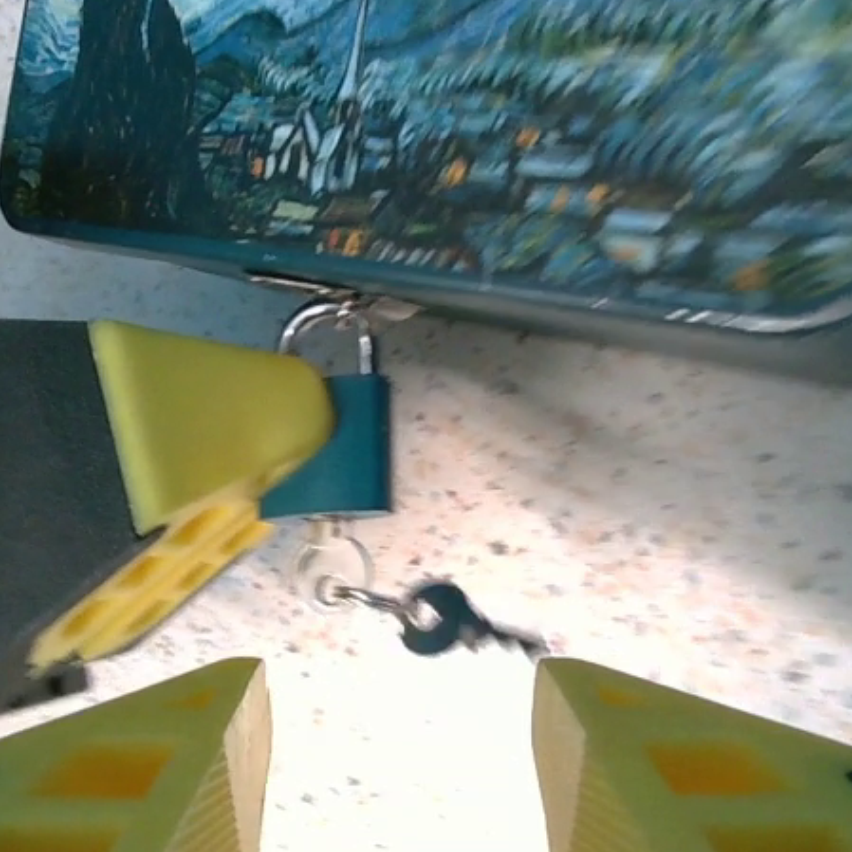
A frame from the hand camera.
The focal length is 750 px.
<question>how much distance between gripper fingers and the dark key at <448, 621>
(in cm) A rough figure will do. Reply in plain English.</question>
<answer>From the end effector fingertips to the dark key at <448, 621> it is 9 cm.</answer>
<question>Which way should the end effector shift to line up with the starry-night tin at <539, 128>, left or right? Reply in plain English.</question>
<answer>From the hand's current position, the starry-night tin at <539, 128> is to the right.</answer>
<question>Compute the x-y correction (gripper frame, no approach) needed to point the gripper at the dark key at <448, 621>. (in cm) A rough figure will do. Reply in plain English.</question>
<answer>The sideways and vertical offset from the gripper's axis to the dark key at <448, 621> is 1 cm right and 5 cm down.</answer>
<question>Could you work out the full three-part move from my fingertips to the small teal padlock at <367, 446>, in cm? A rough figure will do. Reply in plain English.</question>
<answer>The gripper-frame move from the fingertips to the small teal padlock at <367, 446> is 1 cm left, 1 cm up and 5 cm forward.</answer>
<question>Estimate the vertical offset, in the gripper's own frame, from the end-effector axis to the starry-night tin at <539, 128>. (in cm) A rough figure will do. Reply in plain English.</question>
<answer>To line the gripper up with the starry-night tin at <539, 128> in its own frame, it must move 6 cm up.</answer>
